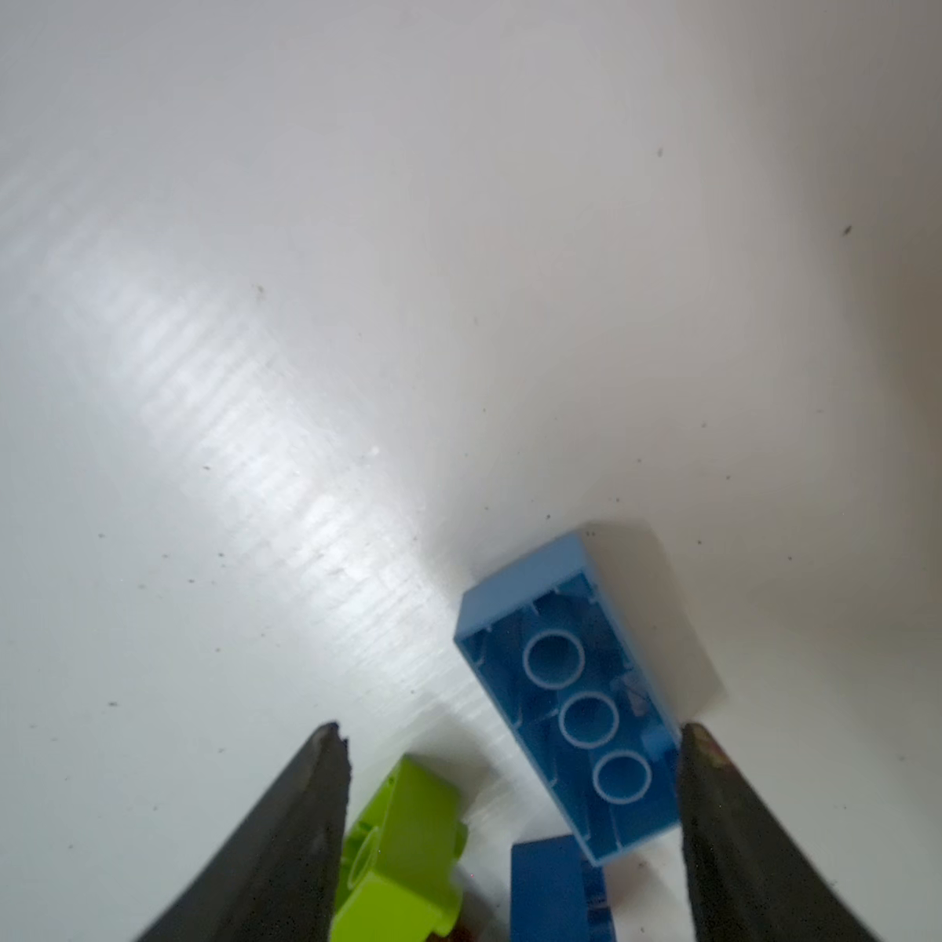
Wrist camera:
> In a horizontally flipped copy of this photo, which side of the lime brick at [399, 856] would the long light-blue brick at [570, 700] be on: right or left?
left
> If the arm must stay on the far side of the long light-blue brick at [570, 700] from the lime brick at [399, 856], which side of the long light-blue brick at [570, 700] should it be on, right or left?
right
